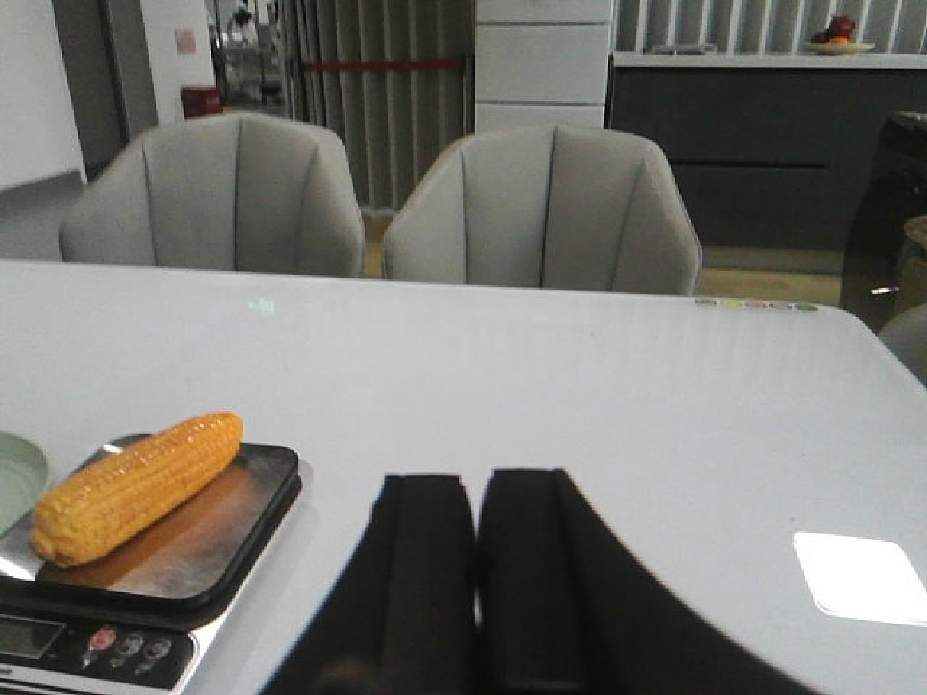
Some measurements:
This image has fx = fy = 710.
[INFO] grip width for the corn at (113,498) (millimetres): 42
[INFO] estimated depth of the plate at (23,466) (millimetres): 504
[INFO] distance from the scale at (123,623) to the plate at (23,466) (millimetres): 205
